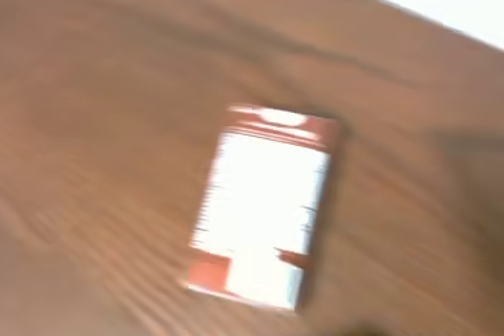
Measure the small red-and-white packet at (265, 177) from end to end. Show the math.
True size ~ 15.5 cm
Endpoints: (238, 301), (281, 110)
Size in pixels = sqrt((281 - 238)**2 + (301 - 110)**2) = 196 px
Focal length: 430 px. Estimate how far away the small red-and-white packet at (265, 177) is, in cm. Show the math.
Distance = focal length * true size / size in pixels = 430 * 15.5 / 196 = 34.0 cm
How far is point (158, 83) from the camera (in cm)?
40.0
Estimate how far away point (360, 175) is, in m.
0.346
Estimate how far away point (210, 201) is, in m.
0.327
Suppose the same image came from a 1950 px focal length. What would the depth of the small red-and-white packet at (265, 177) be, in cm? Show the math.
Distance = focal length * true size / size in pixels = 1950 * 15.5 / 196 = 154.2 cm
